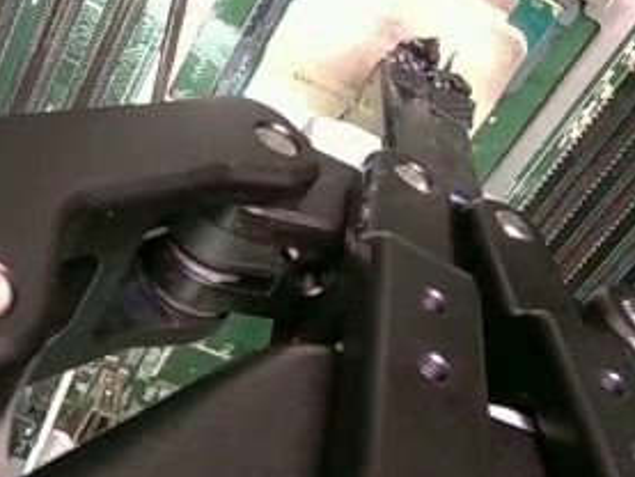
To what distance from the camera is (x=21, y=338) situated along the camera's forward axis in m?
0.07

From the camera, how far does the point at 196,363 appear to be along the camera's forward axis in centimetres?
22.0

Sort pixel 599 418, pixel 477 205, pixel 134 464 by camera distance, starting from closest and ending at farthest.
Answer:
pixel 134 464
pixel 599 418
pixel 477 205

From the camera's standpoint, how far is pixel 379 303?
90 mm

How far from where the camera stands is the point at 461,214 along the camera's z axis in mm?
130

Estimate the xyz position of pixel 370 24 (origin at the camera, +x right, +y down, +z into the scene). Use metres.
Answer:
(0.009, -0.038, 0.159)

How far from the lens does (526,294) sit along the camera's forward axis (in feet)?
0.37

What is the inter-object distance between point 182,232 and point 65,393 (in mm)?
126

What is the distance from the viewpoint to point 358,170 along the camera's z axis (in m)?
0.13

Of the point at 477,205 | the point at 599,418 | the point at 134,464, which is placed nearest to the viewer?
the point at 134,464

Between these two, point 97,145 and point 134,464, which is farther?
point 97,145

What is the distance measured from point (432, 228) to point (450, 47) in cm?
5.8

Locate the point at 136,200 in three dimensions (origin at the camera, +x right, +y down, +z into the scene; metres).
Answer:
(-0.018, -0.004, 0.093)

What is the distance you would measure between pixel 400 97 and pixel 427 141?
13 millimetres

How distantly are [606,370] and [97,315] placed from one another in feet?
0.18

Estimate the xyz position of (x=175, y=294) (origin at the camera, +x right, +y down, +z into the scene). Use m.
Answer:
(-0.017, 0.007, 0.111)

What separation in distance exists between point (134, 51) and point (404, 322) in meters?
0.10

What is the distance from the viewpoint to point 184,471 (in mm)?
70

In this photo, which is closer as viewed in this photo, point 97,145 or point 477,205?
point 97,145

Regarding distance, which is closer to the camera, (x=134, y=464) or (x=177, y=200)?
(x=134, y=464)

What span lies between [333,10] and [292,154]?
0.05 meters

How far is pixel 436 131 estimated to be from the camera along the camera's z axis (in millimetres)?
147

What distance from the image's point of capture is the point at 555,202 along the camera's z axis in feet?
0.62
